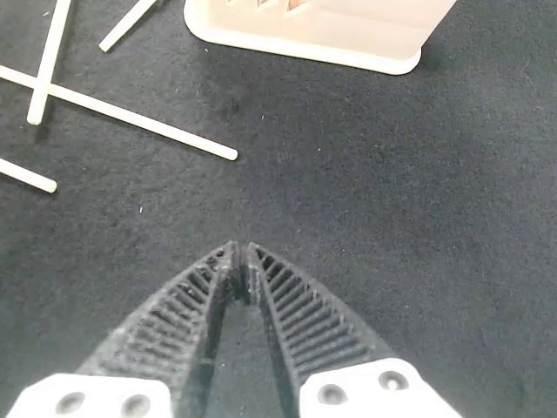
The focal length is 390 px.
Question: Let me know the depth of the point at [507, 301]. Report lengths in meters.
Answer: 0.201

Question: Let me know the depth of the point at [90, 164]. Report lengths in meters.
Answer: 0.193

Question: Let me know the depth of the point at [151, 25]. Report lengths in meters.
Answer: 0.224

Question: Let me know the depth of the point at [266, 164]. Report lengths in meters.
Answer: 0.206

Question: Let me know the depth of the point at [269, 80]. Report lengths in meters.
Answer: 0.223

Question: Let me know the depth of the point at [444, 325]. Report lengths in meters.
Answer: 0.193

